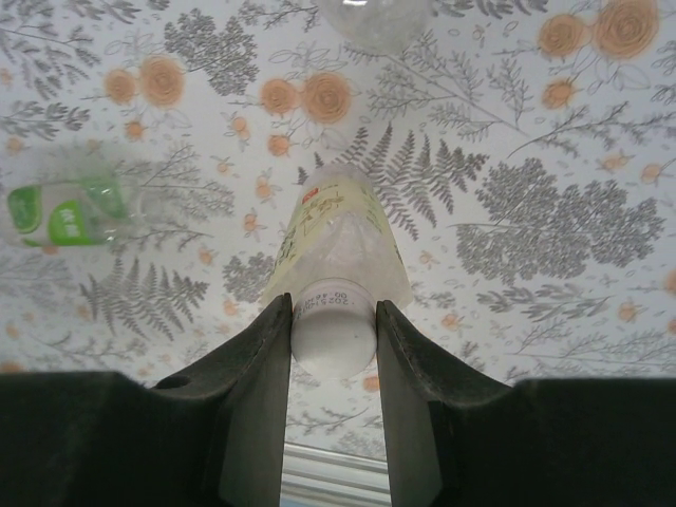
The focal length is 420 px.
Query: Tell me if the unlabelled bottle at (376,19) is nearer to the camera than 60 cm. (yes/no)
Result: Yes
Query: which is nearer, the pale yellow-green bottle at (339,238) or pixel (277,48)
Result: The pale yellow-green bottle at (339,238)
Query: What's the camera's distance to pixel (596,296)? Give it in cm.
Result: 34.9 cm
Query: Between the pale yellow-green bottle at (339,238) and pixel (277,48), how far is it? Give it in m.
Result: 0.228 m
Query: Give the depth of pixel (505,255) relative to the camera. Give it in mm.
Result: 352 mm
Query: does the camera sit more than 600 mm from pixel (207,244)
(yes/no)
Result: No
